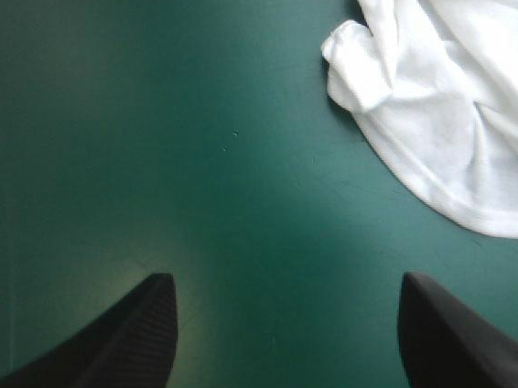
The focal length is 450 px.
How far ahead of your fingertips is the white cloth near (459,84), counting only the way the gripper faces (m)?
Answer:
approximately 0.193 metres
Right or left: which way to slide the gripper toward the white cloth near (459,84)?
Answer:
right
